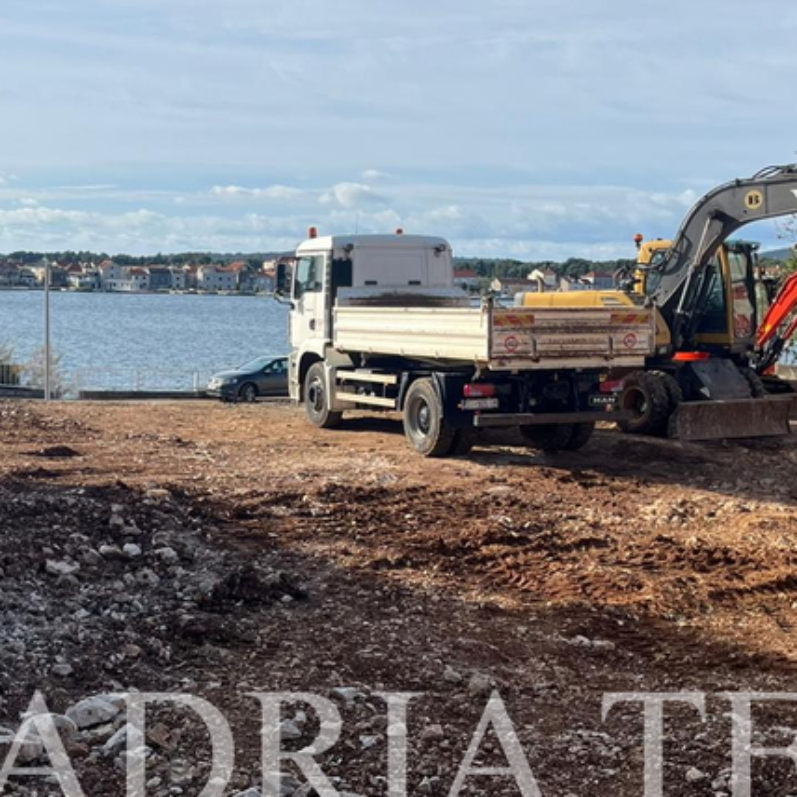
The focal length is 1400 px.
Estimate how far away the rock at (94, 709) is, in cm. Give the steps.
Edge pixels: (65, 716), (121, 699)
Actual size ≈ 31.1 cm
Size in the image = √((121 - 65)² + (716 - 699)²) = 59 px
Distance from the camera = focal length · actual size / size in the image = 1400 · 31.1 / 59 = 738.0 cm
